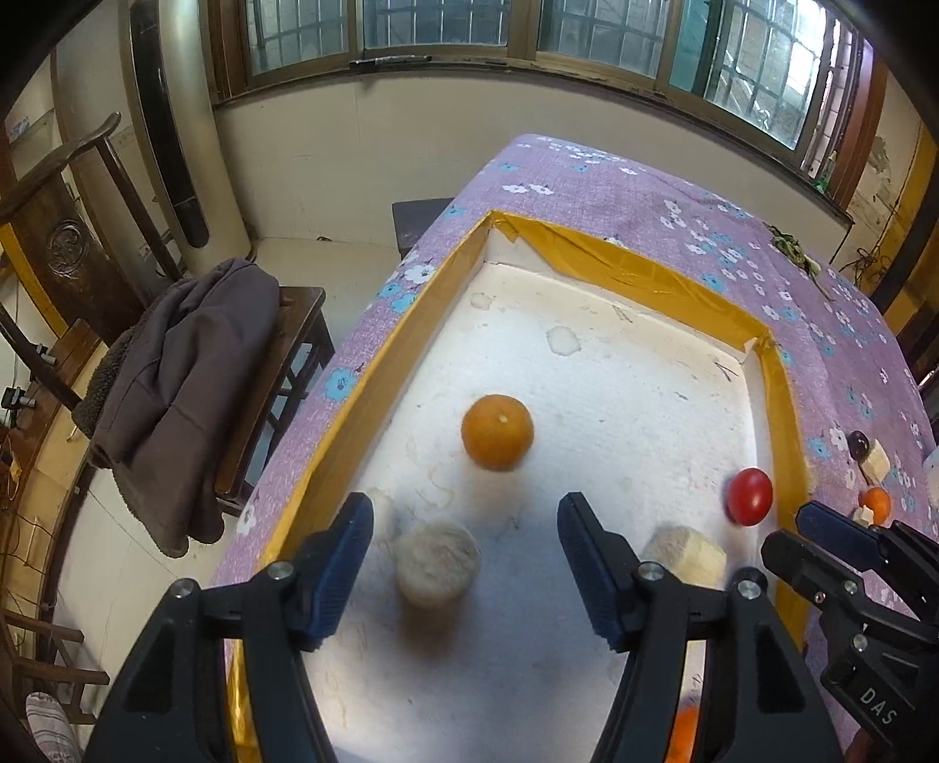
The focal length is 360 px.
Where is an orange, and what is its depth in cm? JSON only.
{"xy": [497, 430], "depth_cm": 14.5}
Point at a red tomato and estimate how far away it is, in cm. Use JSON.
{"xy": [751, 488], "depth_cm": 14.4}
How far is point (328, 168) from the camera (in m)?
1.194
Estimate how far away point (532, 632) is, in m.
0.125
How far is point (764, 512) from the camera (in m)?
0.134
